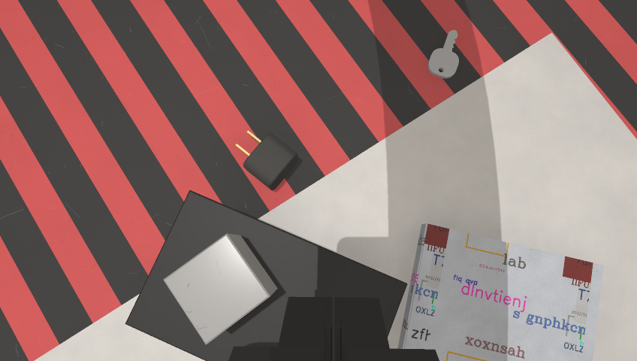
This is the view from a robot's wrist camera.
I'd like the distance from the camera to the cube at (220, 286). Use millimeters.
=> Somewhere near 161 millimeters.
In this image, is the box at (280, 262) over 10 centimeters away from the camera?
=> Yes
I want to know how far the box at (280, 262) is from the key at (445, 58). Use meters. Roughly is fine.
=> The distance is about 0.22 meters.
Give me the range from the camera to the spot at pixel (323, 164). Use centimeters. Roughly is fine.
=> I'd say 30 centimeters.
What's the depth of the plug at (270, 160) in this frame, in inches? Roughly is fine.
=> Somewhere near 11 inches.
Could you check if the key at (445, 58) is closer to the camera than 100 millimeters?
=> No
